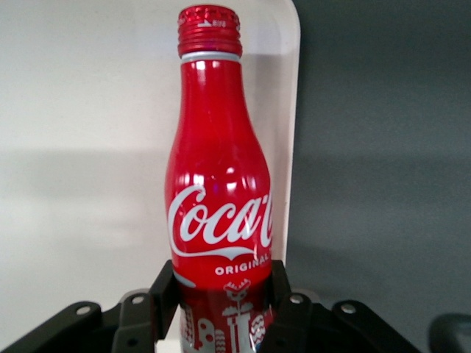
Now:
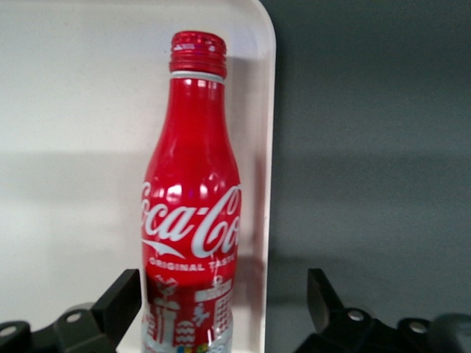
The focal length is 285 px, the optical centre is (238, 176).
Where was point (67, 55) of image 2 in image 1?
[99, 42]
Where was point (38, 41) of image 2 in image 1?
[72, 28]
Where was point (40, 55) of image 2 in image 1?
[73, 42]
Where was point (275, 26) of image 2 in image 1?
[302, 16]
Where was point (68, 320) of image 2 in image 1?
on the gripper
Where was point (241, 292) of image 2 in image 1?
hidden
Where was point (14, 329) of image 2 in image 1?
on the gripper
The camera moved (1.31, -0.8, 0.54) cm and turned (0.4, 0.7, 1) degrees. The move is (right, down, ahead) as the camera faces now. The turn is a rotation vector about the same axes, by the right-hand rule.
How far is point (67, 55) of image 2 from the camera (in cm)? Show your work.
Match in image 1: (99, 42)
Lens distortion: small
Without the rotation = (99, 42) rotated by (-0.4, -0.7, -1) degrees = (93, 46)
Shift in x = 93 - 67 = 26 px
Pixels from centre = 93 - 238 = -145 px
Depth = (focal length * move right - pixels from centre * move ahead) / shift = (285 * 1.31 - (-145) * 0.54) / 26 = (373.35 - (-78.3)) / 26 = 451.65 / 26 = 17.4 cm
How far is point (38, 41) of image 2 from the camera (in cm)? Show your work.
Match in image 1: (72, 28)
Lens distortion: small
Without the rotation = (72, 28) rotated by (-0.4, -0.7, -1) degrees = (65, 32)
Shift in x = 65 - 38 = 27 px
Pixels from centre = 65 - 238 = -173 px
Depth = (focal length * move right - pixels from centre * move ahead) / shift = (285 * 1.31 - (-173) * 0.54) / 27 = (373.35 - (-93.42)) / 27 = 466.77 / 27 = 17.3 cm
